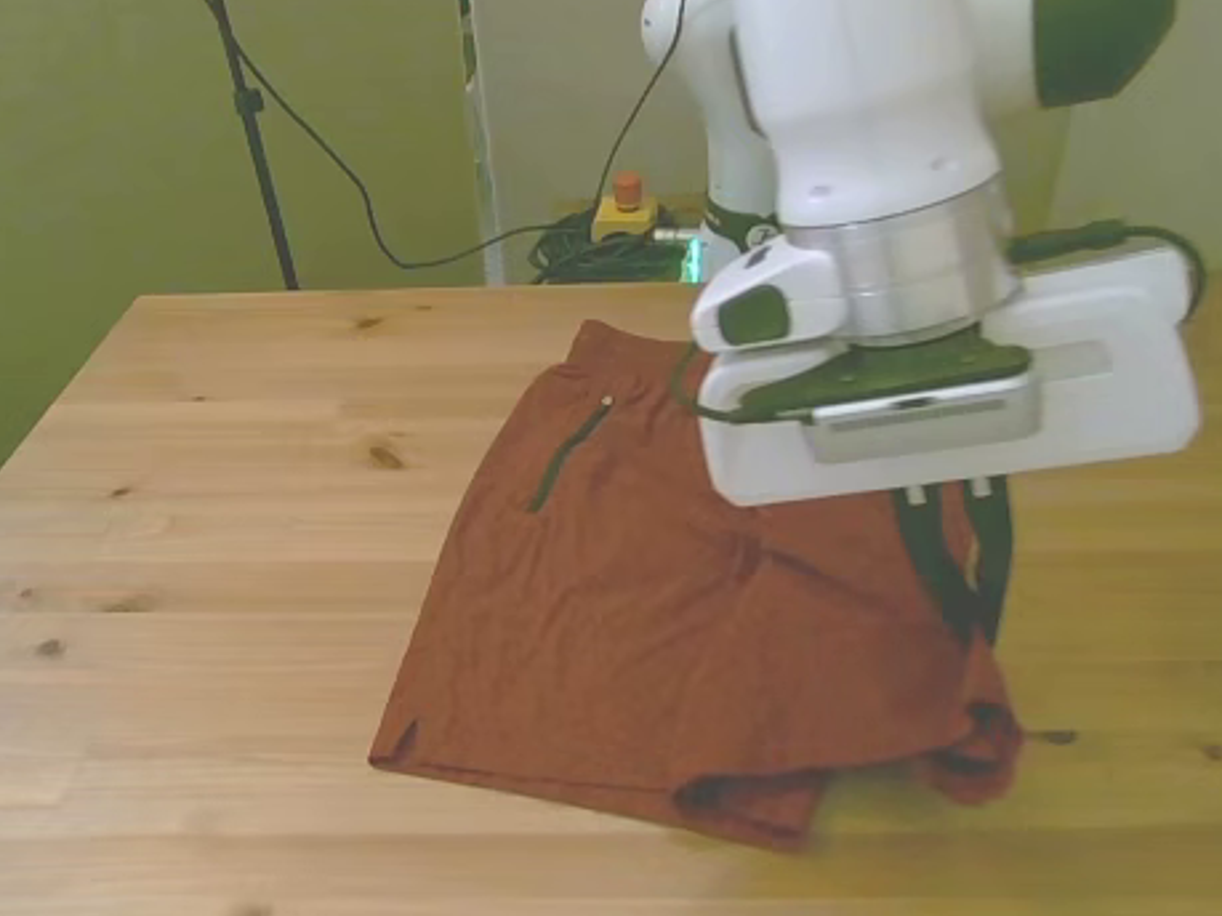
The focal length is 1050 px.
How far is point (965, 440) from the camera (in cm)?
43.5
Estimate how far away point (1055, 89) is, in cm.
44.5
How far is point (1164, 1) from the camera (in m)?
0.427
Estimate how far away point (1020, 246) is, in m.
0.415
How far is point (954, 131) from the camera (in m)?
0.383
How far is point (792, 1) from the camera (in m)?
0.371
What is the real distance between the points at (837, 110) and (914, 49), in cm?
3.3
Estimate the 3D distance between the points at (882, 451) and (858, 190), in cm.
12.0
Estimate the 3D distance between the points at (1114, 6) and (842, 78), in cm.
13.2
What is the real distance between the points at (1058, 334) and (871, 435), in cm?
8.4
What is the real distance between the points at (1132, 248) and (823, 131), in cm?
13.2
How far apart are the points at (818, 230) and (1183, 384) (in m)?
0.151
